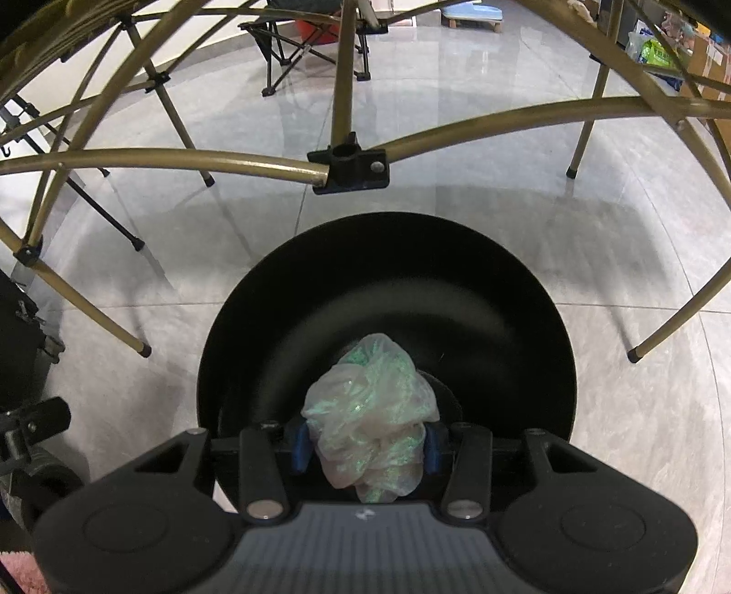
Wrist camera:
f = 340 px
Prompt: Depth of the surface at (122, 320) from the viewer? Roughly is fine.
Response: About 558 millimeters from the camera.

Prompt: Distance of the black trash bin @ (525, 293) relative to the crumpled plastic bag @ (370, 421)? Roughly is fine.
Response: My estimate is 147 millimeters.

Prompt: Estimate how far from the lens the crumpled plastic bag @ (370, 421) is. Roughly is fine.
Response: Its depth is about 107 millimeters.

